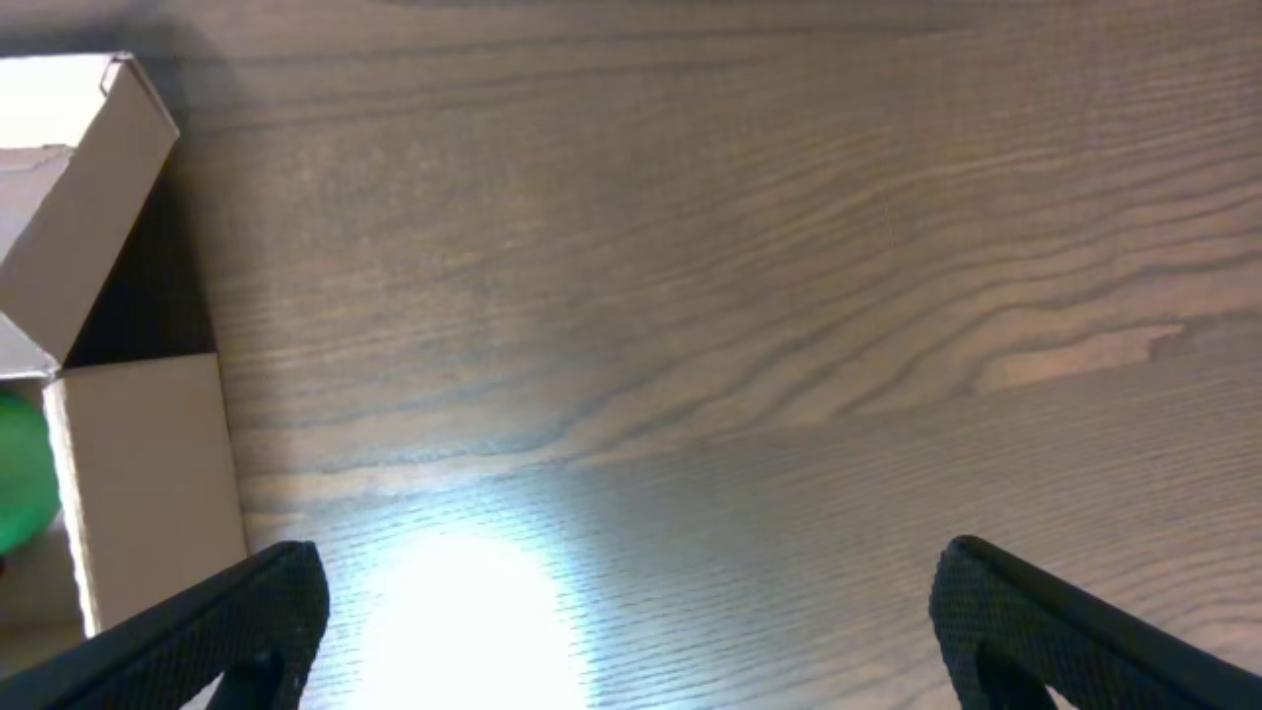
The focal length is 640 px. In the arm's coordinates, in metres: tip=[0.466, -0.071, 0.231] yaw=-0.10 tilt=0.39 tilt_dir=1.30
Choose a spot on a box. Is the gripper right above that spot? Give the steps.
Box: pixel (142, 535)
Spot straight below the gripper: (594, 397)
Offset right in the picture ≈ -0.186 m
Offset up in the picture ≈ -0.050 m
Picture right, in the arm's axes = (cos(yaw), sin(yaw)) = (cos(-0.10), sin(-0.10)) = (0.995, -0.100)
Picture up, in the arm's axes = (-sin(yaw), cos(yaw)) = (0.100, 0.995)
Move = offset right × picture right + offset up × picture up = -0.186 × (0.995, -0.100) + (-0.050) × (0.100, 0.995) = (-0.190, -0.031) m
Goal = tip + move = (0.466, -0.071) + (-0.190, -0.031) = (0.276, -0.102) m
Length of the move = √((-0.190)² + (-0.031)²) = 0.193 m
Lined up (within 0.02 m)? 0.193 ≥ 0.02, so no
